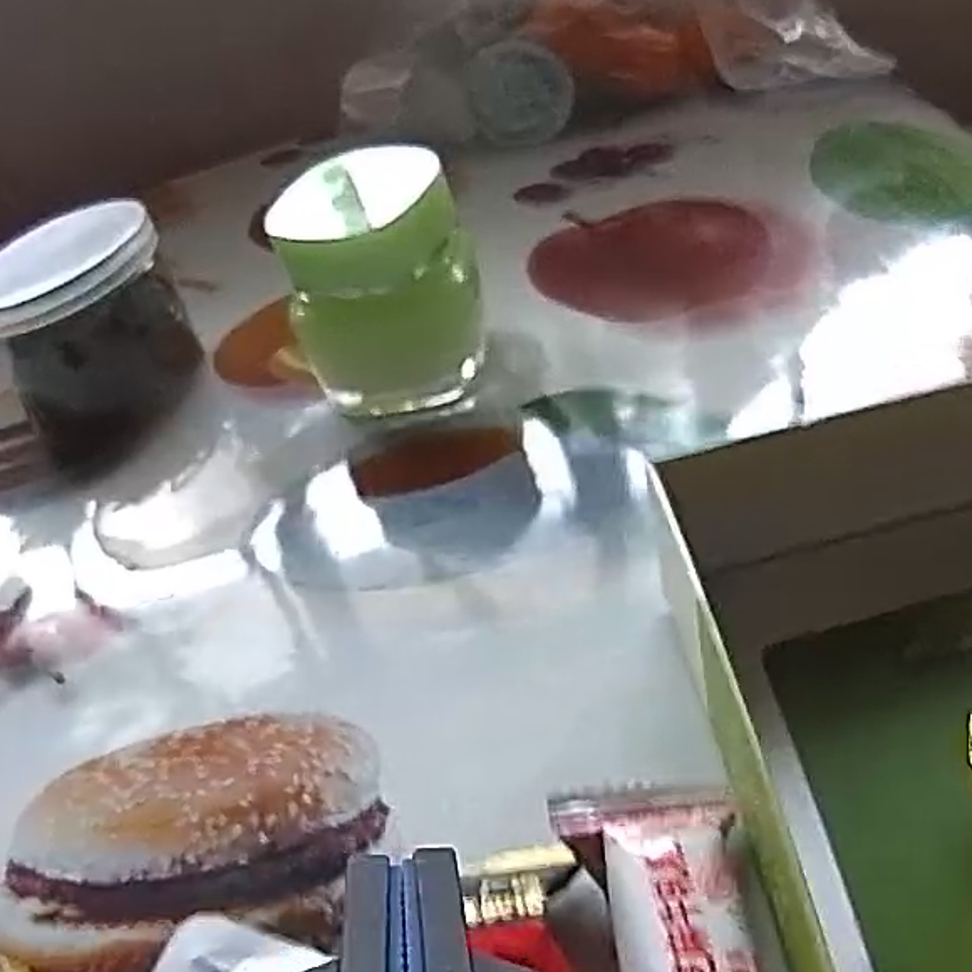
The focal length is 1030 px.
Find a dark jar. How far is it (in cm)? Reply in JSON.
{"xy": [86, 346], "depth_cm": 31.9}
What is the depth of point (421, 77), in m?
0.414
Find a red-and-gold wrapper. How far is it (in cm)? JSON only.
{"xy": [522, 915], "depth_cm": 16.7}
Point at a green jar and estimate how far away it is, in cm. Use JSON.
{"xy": [387, 279], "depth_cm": 26.5}
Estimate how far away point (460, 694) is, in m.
0.219
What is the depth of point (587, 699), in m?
0.207
